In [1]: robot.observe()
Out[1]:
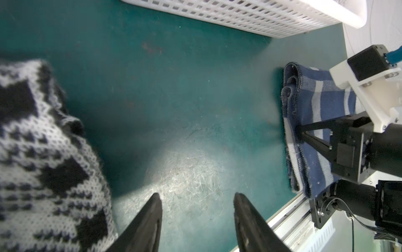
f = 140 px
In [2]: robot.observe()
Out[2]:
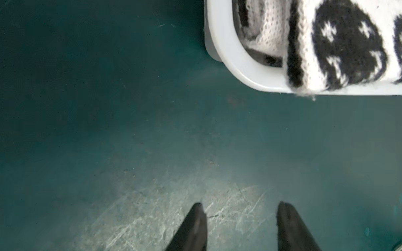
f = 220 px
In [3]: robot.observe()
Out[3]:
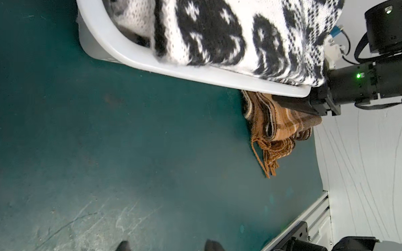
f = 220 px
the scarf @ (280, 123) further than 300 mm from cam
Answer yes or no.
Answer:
Yes
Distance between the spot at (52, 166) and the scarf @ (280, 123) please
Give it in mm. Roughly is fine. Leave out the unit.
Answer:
354
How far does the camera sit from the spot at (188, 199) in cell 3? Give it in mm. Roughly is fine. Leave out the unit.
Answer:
289
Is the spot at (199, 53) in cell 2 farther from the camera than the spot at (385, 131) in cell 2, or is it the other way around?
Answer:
spot at (385, 131) in cell 2
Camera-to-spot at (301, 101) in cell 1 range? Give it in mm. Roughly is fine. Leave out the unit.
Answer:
248
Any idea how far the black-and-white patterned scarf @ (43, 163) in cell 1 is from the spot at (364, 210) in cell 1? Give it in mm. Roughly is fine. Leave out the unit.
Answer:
463
